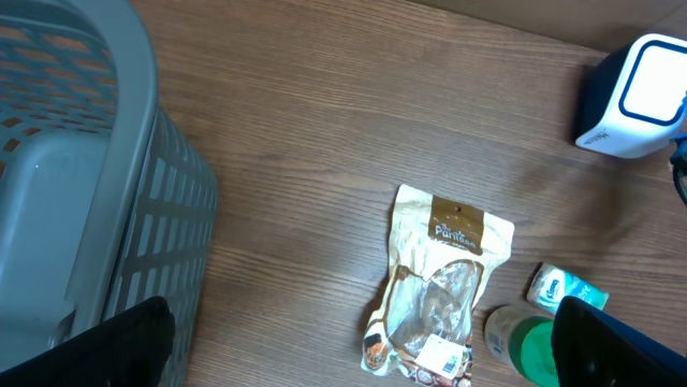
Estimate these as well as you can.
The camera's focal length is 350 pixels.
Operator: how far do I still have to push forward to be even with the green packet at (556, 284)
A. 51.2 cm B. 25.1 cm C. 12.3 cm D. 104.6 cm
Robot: B.
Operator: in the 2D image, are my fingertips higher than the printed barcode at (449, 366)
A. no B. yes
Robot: B.
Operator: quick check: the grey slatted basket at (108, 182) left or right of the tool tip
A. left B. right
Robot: A.
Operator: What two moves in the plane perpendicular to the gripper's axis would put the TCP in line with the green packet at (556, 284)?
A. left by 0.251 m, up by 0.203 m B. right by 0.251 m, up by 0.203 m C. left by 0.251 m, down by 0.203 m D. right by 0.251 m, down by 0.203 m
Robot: D.
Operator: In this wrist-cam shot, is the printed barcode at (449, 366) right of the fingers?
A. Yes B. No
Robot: A.
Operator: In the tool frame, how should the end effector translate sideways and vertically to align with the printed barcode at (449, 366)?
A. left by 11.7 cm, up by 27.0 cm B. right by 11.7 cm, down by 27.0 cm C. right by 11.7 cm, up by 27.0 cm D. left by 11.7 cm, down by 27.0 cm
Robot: B.
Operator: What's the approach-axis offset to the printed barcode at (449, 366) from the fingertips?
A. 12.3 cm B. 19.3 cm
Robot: B.
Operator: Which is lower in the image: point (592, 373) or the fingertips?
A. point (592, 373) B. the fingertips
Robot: A.
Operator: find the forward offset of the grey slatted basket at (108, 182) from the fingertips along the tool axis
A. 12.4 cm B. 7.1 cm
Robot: B.
